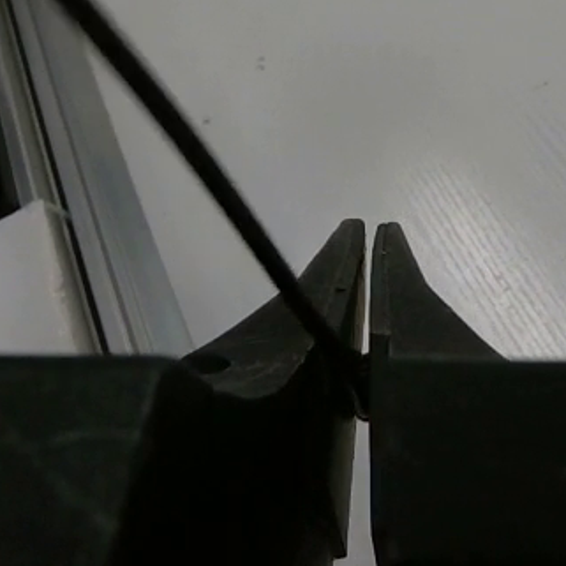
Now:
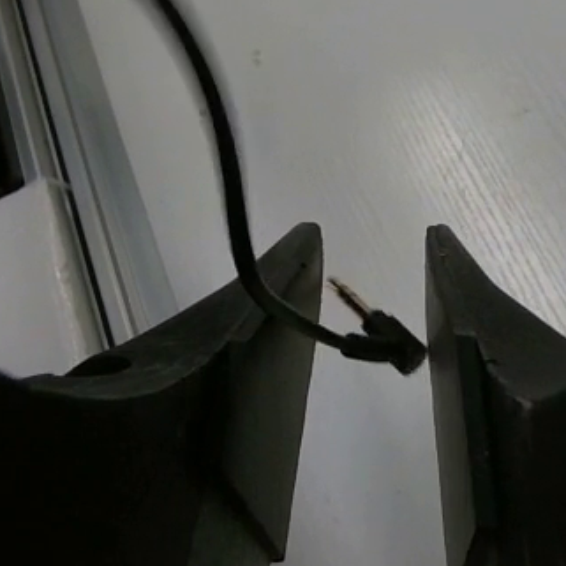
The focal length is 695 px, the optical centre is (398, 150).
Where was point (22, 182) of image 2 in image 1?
[17, 206]
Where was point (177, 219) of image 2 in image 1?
[181, 230]
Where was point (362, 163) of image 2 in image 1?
[376, 154]
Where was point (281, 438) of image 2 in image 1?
on the gripper
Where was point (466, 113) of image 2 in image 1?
[482, 95]
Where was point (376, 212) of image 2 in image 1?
[394, 201]
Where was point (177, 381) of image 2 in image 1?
on the gripper
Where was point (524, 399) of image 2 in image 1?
on the gripper
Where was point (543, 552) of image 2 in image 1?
on the gripper
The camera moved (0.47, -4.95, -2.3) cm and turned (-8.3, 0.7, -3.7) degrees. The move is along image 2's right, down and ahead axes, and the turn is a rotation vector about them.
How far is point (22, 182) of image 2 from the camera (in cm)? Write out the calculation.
Same point in image 1: (17, 206)
Lens distortion: small
Without the rotation = (17, 206) rotated by (8.3, -0.7, 3.7) degrees = (6, 80)
Parallax in y = 80 - 182 = -102 px
Pixels from centre = 80 - 150 = -70 px
Depth = (focal length * move down - pixels from centre * move ahead) / parallax = (695 * (-4.95) - (-70) * (-2.3)) / (-102) = (-3440.25 - 161) / (-102) = -3601.25 / (-102) = 35.3 cm
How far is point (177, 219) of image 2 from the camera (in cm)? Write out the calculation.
Same point in image 1: (181, 230)
Lens distortion: small
Without the rotation = (181, 230) rotated by (8.3, -0.7, 3.7) degrees = (171, 115)
Parallax in y = 115 - 219 = -104 px
Pixels from centre = 115 - 150 = -35 px
Depth = (focal length * move down - pixels from centre * move ahead) / parallax = (695 * (-4.95) - (-35) * (-2.3)) / (-104) = (-3440.25 - 80.5) / (-104) = -3520.75 / (-104) = 33.9 cm
